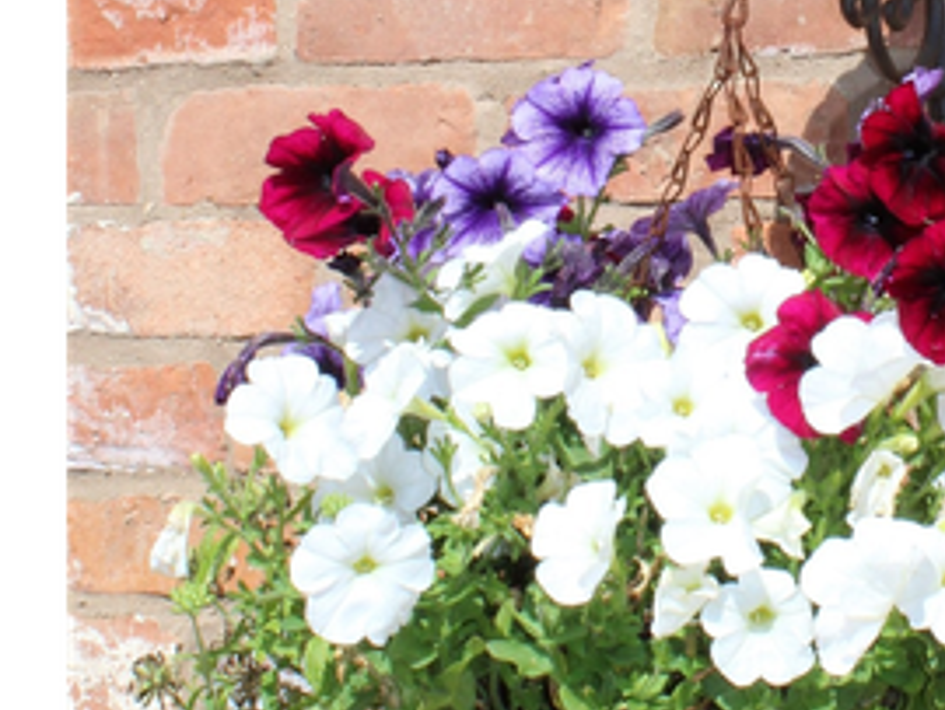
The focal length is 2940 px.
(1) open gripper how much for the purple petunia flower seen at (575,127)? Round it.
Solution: 8 centimeters
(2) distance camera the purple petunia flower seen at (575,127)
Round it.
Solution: 164 centimeters
